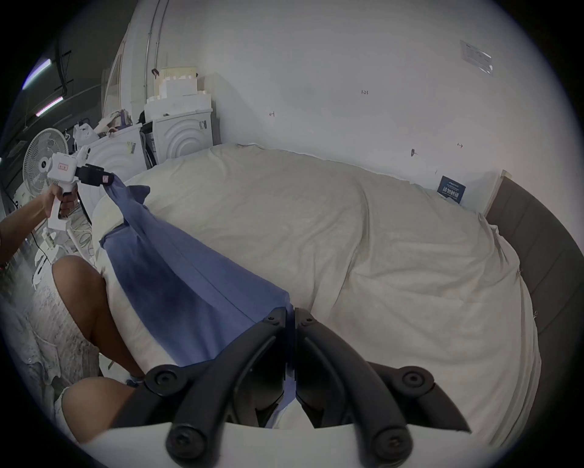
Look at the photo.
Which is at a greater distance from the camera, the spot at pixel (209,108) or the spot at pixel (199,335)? The spot at pixel (209,108) is the more distant one.
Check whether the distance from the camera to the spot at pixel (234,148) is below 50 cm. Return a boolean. False
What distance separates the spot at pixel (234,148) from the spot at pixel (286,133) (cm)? Somewhere around 38.3 cm.
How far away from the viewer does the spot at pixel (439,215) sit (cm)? Roughly 51.6 cm from the viewpoint.
